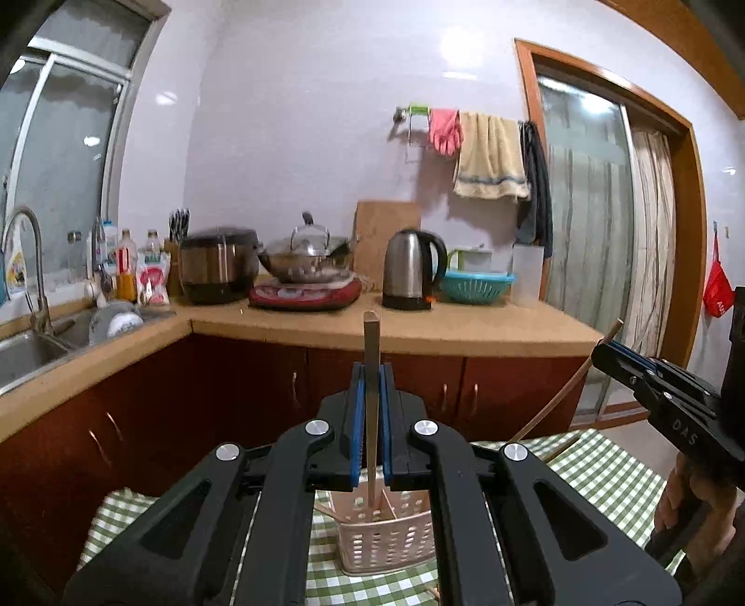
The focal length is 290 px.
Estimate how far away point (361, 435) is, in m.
0.08
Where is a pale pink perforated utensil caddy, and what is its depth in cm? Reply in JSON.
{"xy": [386, 537], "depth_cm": 21.9}
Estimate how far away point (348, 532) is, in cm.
20.7
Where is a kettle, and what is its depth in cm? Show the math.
Position in the image: (409, 283)
Endpoints: (384, 266), (443, 274)
Size in pixels = √((443 − 384)² + (274 − 266)²) = 60 px
Physical size ≈ 17.5 cm
Distance from the camera = focal length × physical size ÷ size in pixels = 290 × 17.5 ÷ 60 = 84.6 cm
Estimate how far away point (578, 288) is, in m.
1.31
